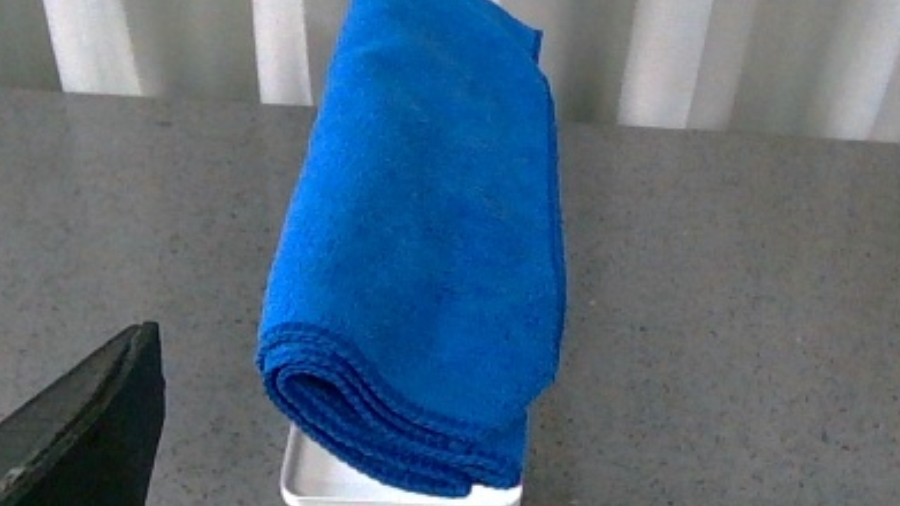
The real width of the towel at (413,307) is roughly 10.9 centimeters.
